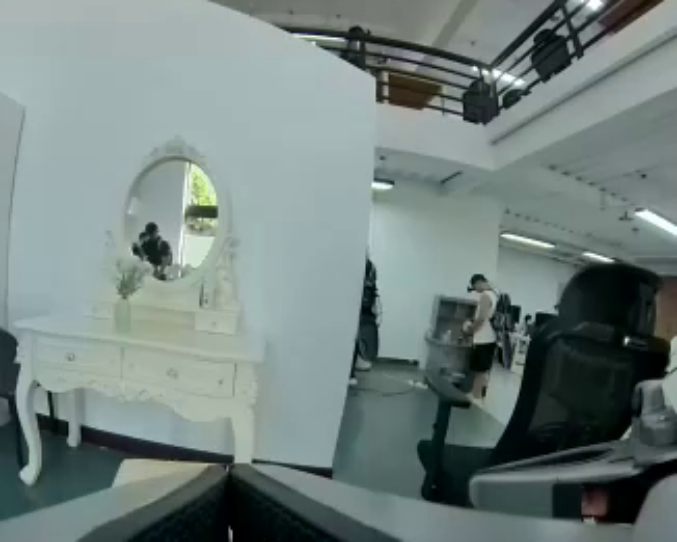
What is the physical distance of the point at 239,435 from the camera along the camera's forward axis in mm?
935

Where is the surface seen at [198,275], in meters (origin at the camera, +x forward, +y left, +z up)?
(1.294, 0.611, -0.007)

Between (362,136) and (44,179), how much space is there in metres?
1.641

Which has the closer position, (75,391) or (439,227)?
(75,391)

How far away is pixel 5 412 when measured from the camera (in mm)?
969

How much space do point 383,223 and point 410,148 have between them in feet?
4.310

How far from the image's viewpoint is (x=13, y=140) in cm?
105.4

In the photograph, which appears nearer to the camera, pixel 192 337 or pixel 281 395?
pixel 192 337

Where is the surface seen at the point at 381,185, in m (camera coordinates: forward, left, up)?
(4.357, -0.584, 1.124)

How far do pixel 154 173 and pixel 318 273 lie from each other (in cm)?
91.7

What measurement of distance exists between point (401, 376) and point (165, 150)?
385.9cm

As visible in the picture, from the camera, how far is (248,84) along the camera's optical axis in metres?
1.392

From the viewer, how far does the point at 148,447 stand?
124.9 centimetres

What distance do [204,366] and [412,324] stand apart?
13.271ft

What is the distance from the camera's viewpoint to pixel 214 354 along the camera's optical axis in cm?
92.9

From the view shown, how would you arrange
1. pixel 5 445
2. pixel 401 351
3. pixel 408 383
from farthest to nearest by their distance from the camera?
pixel 401 351 → pixel 408 383 → pixel 5 445

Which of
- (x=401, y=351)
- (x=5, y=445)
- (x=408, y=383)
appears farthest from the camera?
(x=401, y=351)

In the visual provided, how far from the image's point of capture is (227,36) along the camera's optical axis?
136.9 cm

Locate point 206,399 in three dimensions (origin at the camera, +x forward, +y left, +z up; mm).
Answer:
(907, 415, -427)

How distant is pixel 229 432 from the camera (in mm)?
1364

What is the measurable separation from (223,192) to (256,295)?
1.640ft

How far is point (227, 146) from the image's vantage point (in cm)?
136.6

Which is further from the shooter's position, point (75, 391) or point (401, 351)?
point (401, 351)
